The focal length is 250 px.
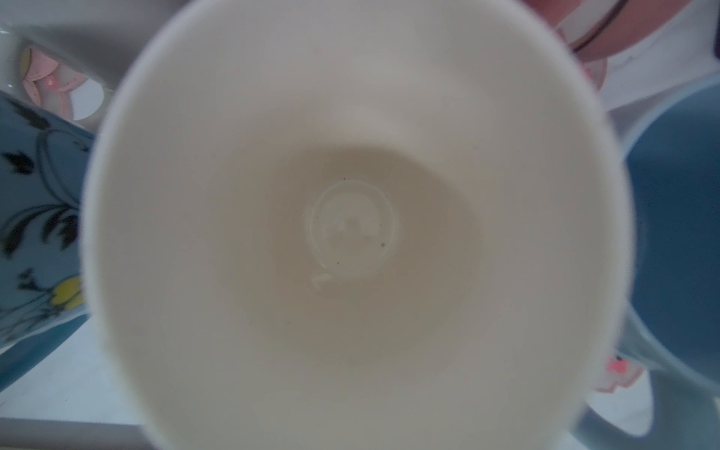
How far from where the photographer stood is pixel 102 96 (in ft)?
0.594

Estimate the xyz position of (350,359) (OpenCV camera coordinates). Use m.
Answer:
(0.000, 0.046, 0.084)

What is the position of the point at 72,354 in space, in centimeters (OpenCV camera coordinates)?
(-18.9, 9.1, 17.2)

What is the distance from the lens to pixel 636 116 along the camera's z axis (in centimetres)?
7.5

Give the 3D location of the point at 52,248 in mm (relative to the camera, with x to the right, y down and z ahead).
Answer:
(-85, 10, 72)

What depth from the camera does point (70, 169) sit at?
79 mm

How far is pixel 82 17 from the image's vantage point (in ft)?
0.344

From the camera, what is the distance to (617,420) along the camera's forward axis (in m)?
0.149

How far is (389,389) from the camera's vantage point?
7.1cm

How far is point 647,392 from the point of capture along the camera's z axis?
149 mm

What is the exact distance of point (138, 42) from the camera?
0.413ft

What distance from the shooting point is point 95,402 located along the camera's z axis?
0.553 ft
